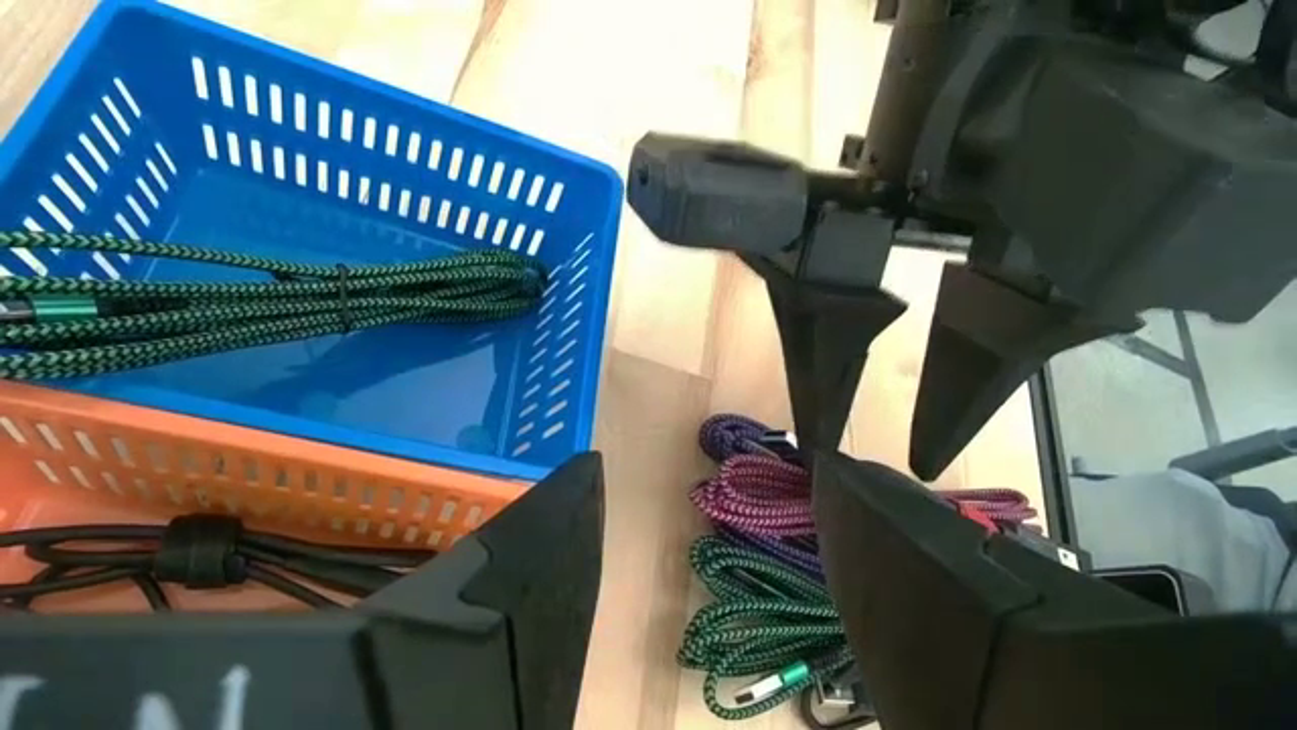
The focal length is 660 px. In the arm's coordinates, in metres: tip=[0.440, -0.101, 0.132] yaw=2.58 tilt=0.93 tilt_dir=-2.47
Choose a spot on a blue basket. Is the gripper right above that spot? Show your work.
Blue basket: at (375, 215)
Where the gripper would land: (523, 609)
Gap right in the picture ≈ -0.072 m
Gap up in the picture ≈ 0.133 m
Picture right, in the arm's axes = (cos(yaw), sin(yaw)) = (cos(2.58), sin(2.58)) = (-0.846, 0.533)
Picture up, in the arm's axes = (-sin(yaw), cos(yaw)) = (-0.533, -0.846)
Move = gap right · picture right + gap up · picture up = -0.072 · (-0.846, 0.533) + 0.133 · (-0.533, -0.846) = (-0.010, -0.151) m
Goal = tip + move = (0.440, -0.101) + (-0.010, -0.151) = (0.430, -0.252) m
Distance to move = √((-0.010)² + (-0.151)²) = 0.151 m
Lined up (within 0.02 m)? 0.151 ≥ 0.02, so no
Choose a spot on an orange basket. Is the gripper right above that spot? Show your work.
Orange basket: at (185, 487)
Where the gripper would land: (523, 609)
Gap right in the picture ≈ -0.098 m
Gap up in the picture ≈ 0.020 m
Picture right, in the arm's axes = (cos(yaw), sin(yaw)) = (cos(2.58), sin(2.58)) = (-0.846, 0.533)
Picture up, in the arm's axes = (-sin(yaw), cos(yaw)) = (-0.533, -0.846)
Move = gap right · picture right + gap up · picture up = -0.098 · (-0.846, 0.533) + 0.020 · (-0.533, -0.846) = (0.072, -0.069) m
Goal = tip + move = (0.440, -0.101) + (0.072, -0.069) = (0.512, -0.170) m
Distance to move = √(0.072² + (-0.069)²) = 0.100 m
Lined up (within 0.02 m)? 0.100 ≥ 0.02, so no
